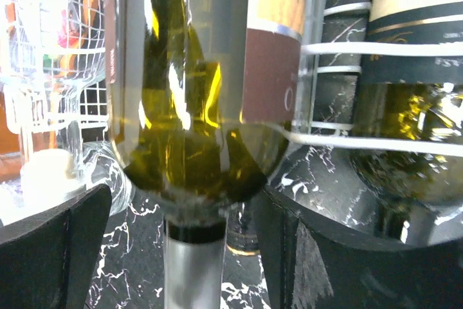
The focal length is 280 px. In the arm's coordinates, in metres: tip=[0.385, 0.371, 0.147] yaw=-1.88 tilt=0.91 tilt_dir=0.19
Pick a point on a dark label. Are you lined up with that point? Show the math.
Dark label: at (433, 24)
Spot straight below the gripper: (258, 163)
Gap right in the image ≈ 0.106 m
Gap up in the image ≈ 0.077 m
Image right, in the arm's axes = (cos(yaw), sin(yaw)) = (cos(-1.88), sin(-1.88)) = (-0.304, -0.953)
Image up, in the arm's axes = (-sin(yaw), cos(yaw)) = (0.953, -0.304)
Move = gap right · image right + gap up · image up = 0.106 · (-0.304, -0.953) + 0.077 · (0.953, -0.304) = (0.041, -0.124) m
Target = tip + move = (0.385, 0.371) + (0.041, -0.124) = (0.426, 0.247) m
Distance to move = √(0.041² + (-0.124)²) = 0.131 m
Lined up (within 0.02 m)? 0.131 ≥ 0.02, so no
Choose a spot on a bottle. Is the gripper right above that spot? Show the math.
Bottle: at (411, 106)
Spot straight below the gripper: (258, 163)
Gap right in the image ≈ 0.101 m
Gap up in the image ≈ 0.043 m
Image right, in the arm's axes = (cos(yaw), sin(yaw)) = (cos(-1.88), sin(-1.88)) = (-0.304, -0.953)
Image up, in the arm's axes = (-sin(yaw), cos(yaw)) = (0.953, -0.304)
Move = gap right · image right + gap up · image up = 0.101 · (-0.304, -0.953) + 0.043 · (0.953, -0.304) = (0.010, -0.109) m
Target = tip + move = (0.385, 0.371) + (0.010, -0.109) = (0.395, 0.262) m
Distance to move = √(0.010² + (-0.109)²) = 0.109 m
Lined up (within 0.02 m)? 0.109 ≥ 0.02, so no
